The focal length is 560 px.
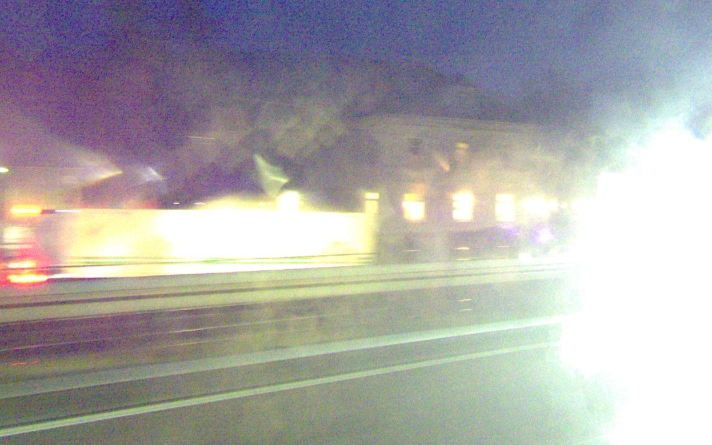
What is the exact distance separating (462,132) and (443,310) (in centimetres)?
3736

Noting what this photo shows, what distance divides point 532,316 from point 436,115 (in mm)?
35470

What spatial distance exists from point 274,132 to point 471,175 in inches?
884

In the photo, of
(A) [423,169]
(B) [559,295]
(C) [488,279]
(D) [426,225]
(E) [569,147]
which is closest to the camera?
(C) [488,279]

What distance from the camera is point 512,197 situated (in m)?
46.4

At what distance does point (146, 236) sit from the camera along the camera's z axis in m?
9.57

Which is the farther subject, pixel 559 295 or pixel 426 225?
pixel 426 225

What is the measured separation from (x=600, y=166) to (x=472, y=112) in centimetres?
1366

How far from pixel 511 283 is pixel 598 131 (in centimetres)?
4704

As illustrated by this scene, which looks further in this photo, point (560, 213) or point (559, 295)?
point (560, 213)

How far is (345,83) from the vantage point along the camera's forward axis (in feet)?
85.9

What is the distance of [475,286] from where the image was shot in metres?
7.29

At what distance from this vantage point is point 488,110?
1755 inches

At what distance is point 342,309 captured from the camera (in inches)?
1049

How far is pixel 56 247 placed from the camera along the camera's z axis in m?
24.3

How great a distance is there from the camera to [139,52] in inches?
369

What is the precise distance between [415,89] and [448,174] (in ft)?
26.2

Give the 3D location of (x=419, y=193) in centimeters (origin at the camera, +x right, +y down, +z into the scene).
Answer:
(450, -198, 3958)

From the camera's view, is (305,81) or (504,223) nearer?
(305,81)

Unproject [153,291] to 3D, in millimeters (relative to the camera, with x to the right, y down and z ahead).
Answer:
(-1853, 610, 5209)

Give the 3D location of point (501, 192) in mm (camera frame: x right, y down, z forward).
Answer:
(12079, -2350, 46271)

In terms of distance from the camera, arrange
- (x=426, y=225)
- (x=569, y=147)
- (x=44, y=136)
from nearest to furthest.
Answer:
1. (x=44, y=136)
2. (x=426, y=225)
3. (x=569, y=147)

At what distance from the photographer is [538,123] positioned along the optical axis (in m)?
45.8
